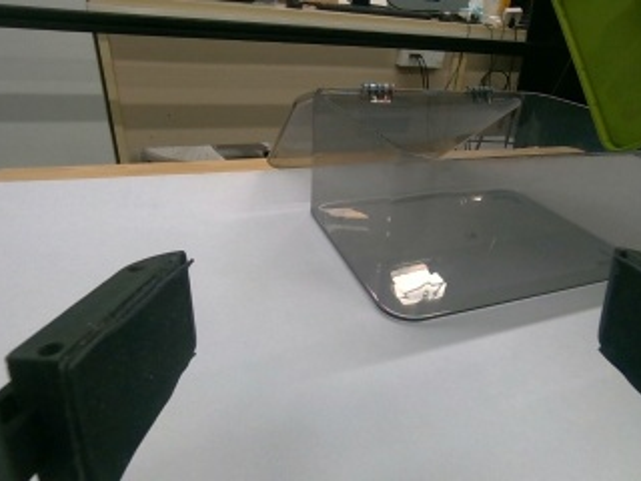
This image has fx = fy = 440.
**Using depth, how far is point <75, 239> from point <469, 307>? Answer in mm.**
They're about 266mm apart.

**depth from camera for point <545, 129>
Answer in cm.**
It's about 38.2cm away.

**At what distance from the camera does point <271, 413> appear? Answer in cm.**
Around 18.9cm.

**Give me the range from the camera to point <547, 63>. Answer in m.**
It's about 1.368m away.

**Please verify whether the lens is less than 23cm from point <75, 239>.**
no

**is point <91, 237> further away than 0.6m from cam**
no

